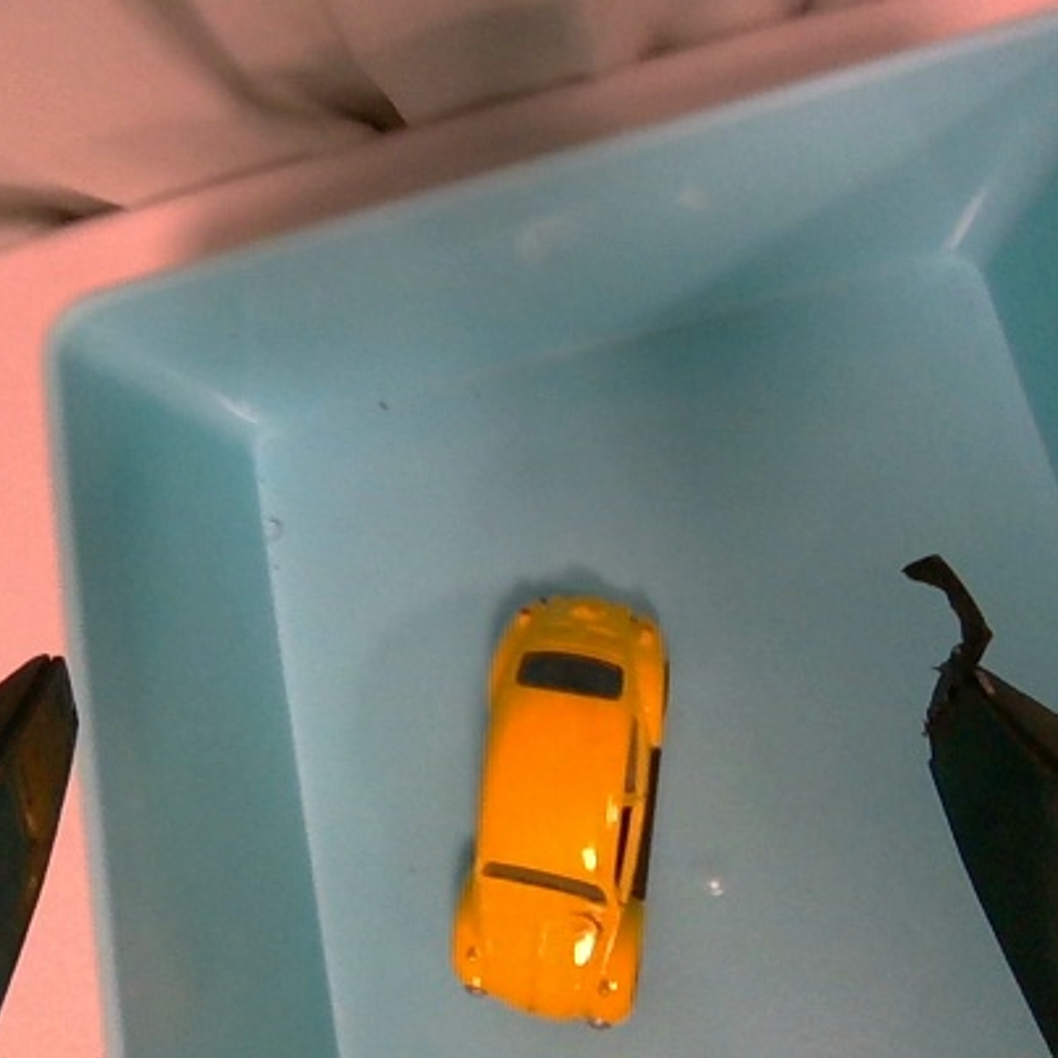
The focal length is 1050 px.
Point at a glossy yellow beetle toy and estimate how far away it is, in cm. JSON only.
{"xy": [547, 941], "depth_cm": 23.9}
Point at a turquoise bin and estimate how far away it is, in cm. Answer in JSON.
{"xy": [710, 368], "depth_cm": 29.2}
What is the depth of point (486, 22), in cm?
27.9
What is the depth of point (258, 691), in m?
0.288
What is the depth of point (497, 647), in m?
0.266
